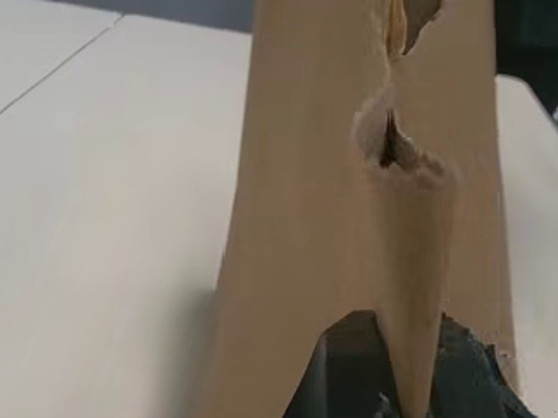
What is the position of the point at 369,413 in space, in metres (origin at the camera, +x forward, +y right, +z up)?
(0.063, 0.008, -0.019)

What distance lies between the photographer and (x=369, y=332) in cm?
7.2

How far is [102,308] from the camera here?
0.269 m

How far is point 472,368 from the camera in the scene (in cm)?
6.7

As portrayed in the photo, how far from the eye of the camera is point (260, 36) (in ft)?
0.612

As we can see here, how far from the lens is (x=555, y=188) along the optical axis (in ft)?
1.460

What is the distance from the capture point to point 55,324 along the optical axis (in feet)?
0.847

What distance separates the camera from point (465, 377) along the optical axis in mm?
66

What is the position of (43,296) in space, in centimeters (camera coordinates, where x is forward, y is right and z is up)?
(27.1, -9.2, -3.5)

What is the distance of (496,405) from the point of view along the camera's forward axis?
0.063 meters

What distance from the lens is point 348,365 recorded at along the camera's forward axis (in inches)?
2.69
